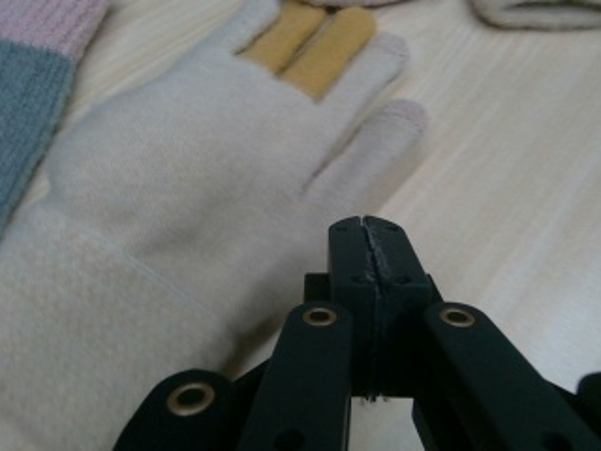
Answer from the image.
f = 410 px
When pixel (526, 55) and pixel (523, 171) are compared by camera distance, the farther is pixel (526, 55).
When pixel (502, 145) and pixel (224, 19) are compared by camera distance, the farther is pixel (224, 19).
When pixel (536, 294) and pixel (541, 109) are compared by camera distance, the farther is pixel (541, 109).
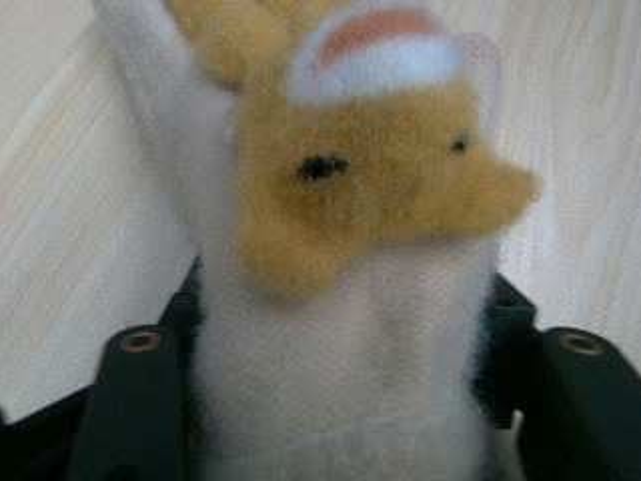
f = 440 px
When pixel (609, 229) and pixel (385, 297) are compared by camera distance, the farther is pixel (609, 229).
